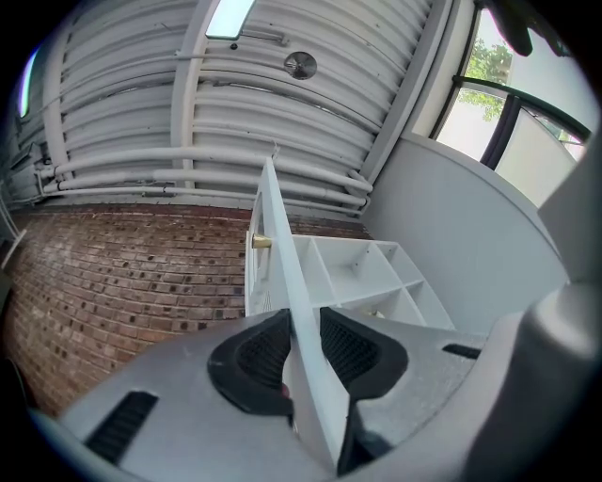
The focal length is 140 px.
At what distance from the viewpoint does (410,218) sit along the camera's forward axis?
1114 millimetres

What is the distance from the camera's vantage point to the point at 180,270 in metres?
0.620

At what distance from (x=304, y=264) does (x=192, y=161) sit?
1.342 meters

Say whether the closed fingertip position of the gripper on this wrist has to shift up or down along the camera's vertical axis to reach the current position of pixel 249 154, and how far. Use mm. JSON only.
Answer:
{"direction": "up", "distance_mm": 648}

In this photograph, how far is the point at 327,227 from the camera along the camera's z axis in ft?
4.511

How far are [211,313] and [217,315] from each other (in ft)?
0.106

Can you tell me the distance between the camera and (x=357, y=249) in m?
0.825

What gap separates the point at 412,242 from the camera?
3.585 feet

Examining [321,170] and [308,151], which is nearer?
[321,170]

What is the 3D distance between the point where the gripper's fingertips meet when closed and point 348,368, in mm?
54

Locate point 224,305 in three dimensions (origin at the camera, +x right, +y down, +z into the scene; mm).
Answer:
(-373, 317, 593)

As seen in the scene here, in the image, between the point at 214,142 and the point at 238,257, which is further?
the point at 214,142

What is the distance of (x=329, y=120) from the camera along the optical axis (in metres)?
1.139

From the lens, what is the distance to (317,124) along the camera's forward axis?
1.133m

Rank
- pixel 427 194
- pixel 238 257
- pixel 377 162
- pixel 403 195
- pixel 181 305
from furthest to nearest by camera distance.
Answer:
pixel 377 162 > pixel 403 195 > pixel 427 194 > pixel 238 257 > pixel 181 305

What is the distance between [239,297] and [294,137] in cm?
138.1

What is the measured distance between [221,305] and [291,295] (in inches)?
25.91

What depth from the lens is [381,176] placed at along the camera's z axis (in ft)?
4.660

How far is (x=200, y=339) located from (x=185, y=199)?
1426 mm

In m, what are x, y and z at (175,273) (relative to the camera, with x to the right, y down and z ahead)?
(-0.677, 0.183, 0.599)

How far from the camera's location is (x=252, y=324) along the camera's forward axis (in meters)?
0.083

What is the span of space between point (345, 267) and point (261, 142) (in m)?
1.301

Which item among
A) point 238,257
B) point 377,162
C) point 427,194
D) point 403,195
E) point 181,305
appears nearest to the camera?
point 181,305

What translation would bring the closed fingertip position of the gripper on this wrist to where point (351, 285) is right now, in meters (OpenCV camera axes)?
(0.289, 0.231, 0.710)

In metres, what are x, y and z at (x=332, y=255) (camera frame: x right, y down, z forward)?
(0.171, 0.094, 0.798)

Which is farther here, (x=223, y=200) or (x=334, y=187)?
(x=334, y=187)

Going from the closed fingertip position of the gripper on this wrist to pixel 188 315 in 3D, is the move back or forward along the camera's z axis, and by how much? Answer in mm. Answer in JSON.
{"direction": "forward", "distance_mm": 384}
